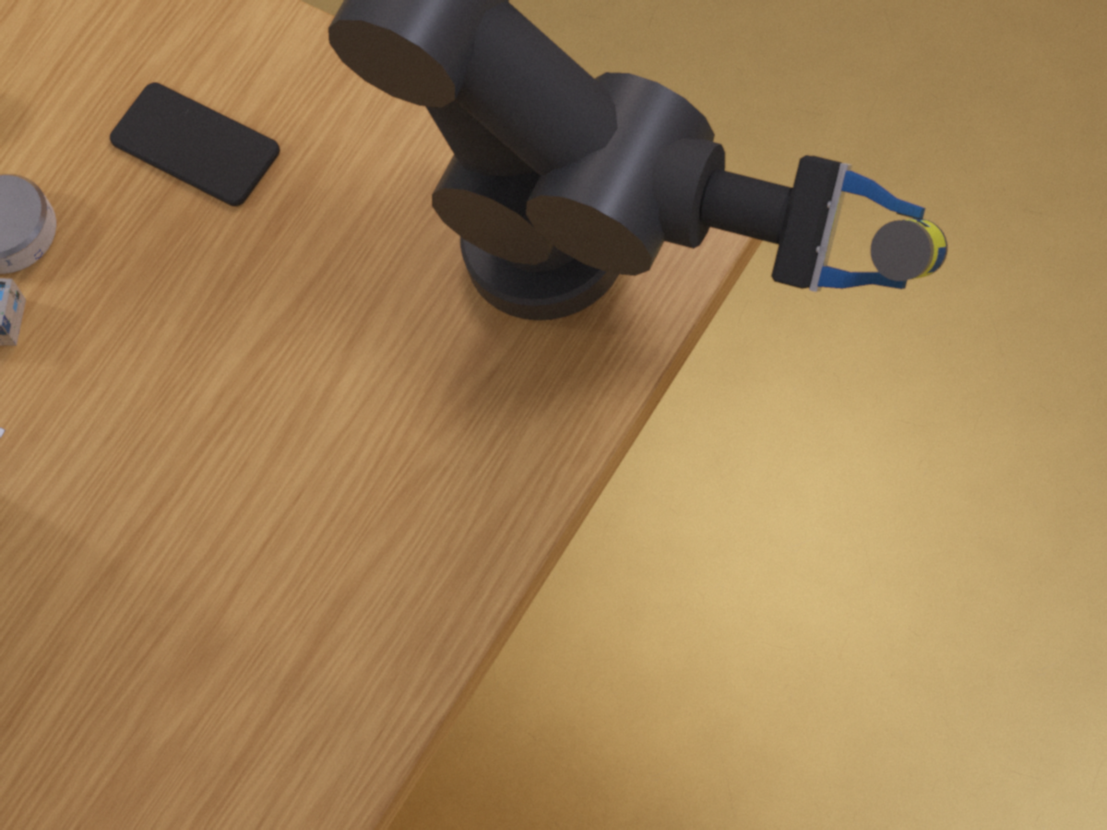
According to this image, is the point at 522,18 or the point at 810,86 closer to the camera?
the point at 522,18

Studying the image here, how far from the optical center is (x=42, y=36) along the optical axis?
8.453 ft

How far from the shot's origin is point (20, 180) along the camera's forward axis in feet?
8.11

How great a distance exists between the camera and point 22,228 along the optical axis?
2.45 metres

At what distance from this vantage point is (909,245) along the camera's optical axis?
203.8 centimetres

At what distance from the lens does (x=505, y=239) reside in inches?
89.34

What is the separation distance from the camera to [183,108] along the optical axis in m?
2.51

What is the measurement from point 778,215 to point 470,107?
0.791 feet

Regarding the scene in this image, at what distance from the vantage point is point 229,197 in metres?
2.46

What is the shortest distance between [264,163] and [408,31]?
468 mm

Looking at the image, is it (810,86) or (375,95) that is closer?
(375,95)

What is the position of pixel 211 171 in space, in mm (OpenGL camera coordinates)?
(-298, 212, -2477)

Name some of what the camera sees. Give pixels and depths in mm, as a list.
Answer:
- phone [195,144]: 2492 mm

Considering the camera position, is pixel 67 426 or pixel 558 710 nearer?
pixel 67 426

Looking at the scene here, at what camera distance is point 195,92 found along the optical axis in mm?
2525

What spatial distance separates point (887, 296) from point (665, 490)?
33.9 cm

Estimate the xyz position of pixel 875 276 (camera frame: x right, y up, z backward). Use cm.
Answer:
(23.8, 10.2, -209.3)

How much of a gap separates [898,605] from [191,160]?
98.1 centimetres
